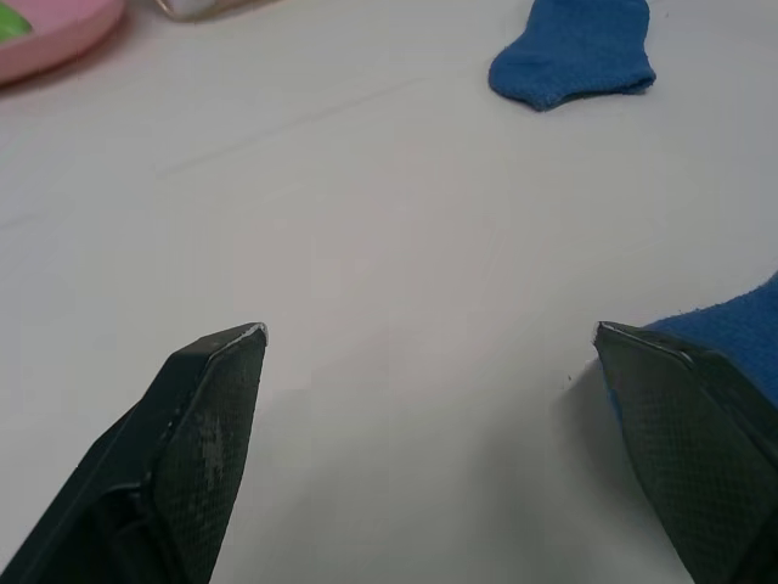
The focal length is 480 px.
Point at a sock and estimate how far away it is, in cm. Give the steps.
Location: (579, 48)
Endpoints: (499, 55), (646, 55)
Span in the image = 646 - 499 = 147 px
Physical span ≈ 8.8 cm
Depth = focal length · physical span / span in the image = 480 · 8.8 / 147 = 28.7 cm
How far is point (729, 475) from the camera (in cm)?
6.2
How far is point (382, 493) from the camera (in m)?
0.12
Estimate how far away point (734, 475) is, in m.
0.06
